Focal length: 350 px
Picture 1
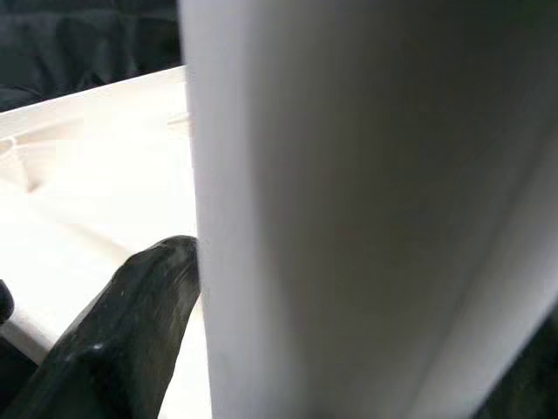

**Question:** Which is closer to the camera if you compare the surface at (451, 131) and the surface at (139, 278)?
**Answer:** For the surface at (451, 131) versus the surface at (139, 278), closer to the camera is the surface at (451, 131).

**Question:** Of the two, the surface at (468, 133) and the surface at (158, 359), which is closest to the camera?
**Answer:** Between the surface at (158, 359) and the surface at (468, 133), the nearer to the camera turns out to be the surface at (468, 133).

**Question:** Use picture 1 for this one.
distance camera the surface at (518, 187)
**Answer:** The surface at (518, 187) has a depth from the camera of 5.6cm.

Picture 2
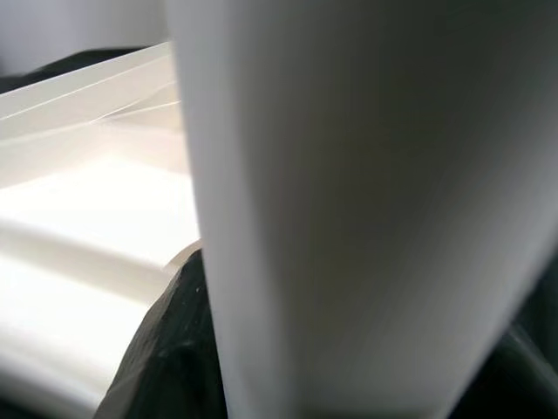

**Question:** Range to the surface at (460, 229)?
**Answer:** Looking through the camera, the surface at (460, 229) is about 5.9cm away.

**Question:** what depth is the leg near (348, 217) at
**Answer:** The scene depth at the leg near (348, 217) is 5.5cm.

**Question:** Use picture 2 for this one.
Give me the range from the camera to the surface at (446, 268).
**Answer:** Relative to the camera, the surface at (446, 268) sits at a depth of 6.1cm.

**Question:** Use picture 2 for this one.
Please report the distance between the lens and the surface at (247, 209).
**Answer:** From where the picture was taken, the surface at (247, 209) is about 6.3cm away.

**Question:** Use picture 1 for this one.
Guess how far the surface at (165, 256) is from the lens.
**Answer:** The camera sees the surface at (165, 256) at a depth of 7.4cm.

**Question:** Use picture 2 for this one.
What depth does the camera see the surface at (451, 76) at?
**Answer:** The estimated depth of the surface at (451, 76) from the camera is 5.0cm.

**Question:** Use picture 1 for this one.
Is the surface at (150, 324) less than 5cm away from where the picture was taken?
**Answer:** no

